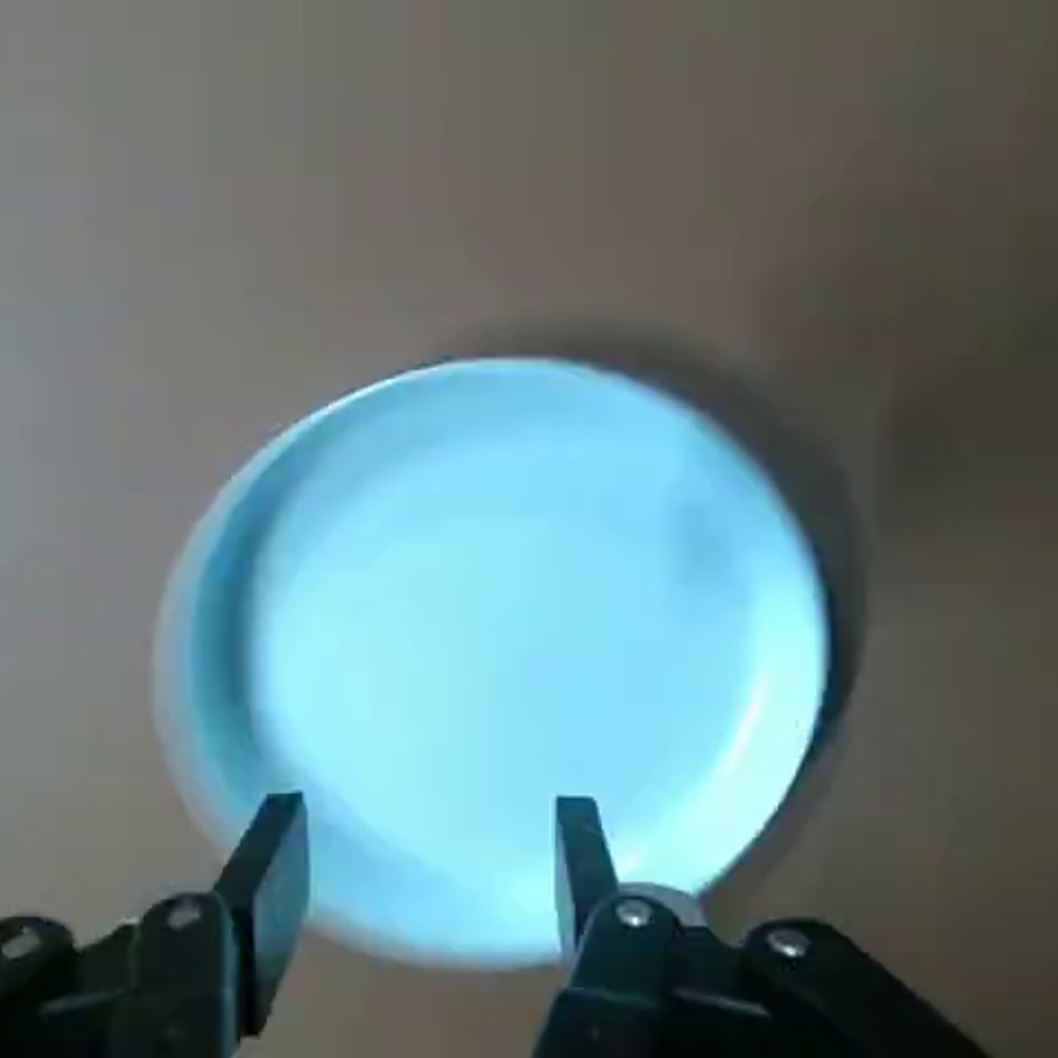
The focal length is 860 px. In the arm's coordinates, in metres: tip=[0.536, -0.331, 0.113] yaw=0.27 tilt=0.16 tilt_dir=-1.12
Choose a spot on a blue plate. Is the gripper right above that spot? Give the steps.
Blue plate: at (505, 585)
Spot straight below the gripper: (443, 621)
Offset right in the picture ≈ 0.019 m
Offset up in the picture ≈ 0.011 m
Picture right, in the arm's axes = (cos(yaw), sin(yaw)) = (cos(0.27), sin(0.27)) = (0.964, 0.267)
Picture up, in the arm's axes = (-sin(yaw), cos(yaw)) = (-0.267, 0.964)
Move = offset right · picture right + offset up · picture up = 0.019 · (0.964, 0.267) + 0.011 · (-0.267, 0.964) = (0.015, 0.016) m
New position = tip + move = (0.536, -0.331) + (0.015, 0.016) = (0.551, -0.315) m
Length of the move = √(0.015² + 0.016²) = 0.022 m
Lined up (within 0.02 m)? 0.022 ≥ 0.02, so no
